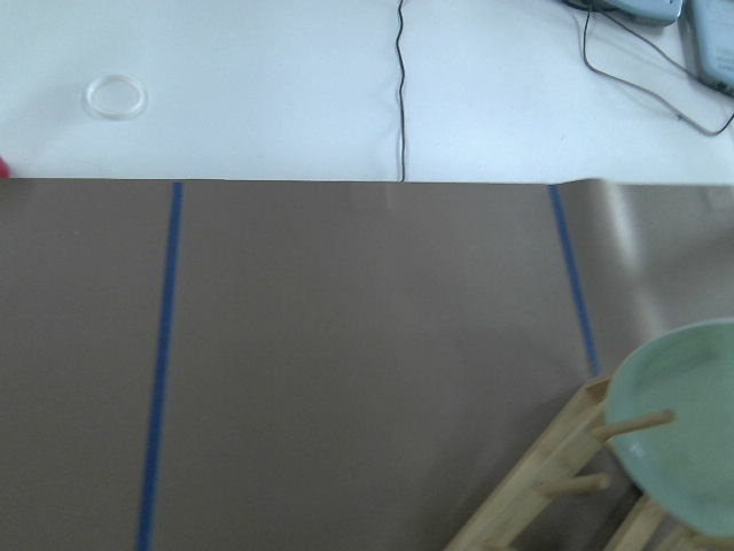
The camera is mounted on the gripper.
Judging by eye, the spot at pixel (45,527) is thirty-nine centimetres from the camera.
Looking at the spot at pixel (38,155) and the spot at pixel (225,393), the one further back is the spot at pixel (38,155).
From the spot at pixel (225,393) to the spot at pixel (367,48) it is fifty-six centimetres.
Seen from the camera, the spot at pixel (333,489) lies at a depth of forty-four centimetres.
From the viewpoint of this photo, the spot at pixel (638,429) is thirty-seven centimetres away.
The spot at pixel (367,48) has a depth from the camera of seventy-eight centimetres.
The spot at pixel (668,501) is at a depth of thirty-nine centimetres.
Taking depth into account, the spot at pixel (38,155) and the spot at pixel (333,489) are fifty-two centimetres apart.
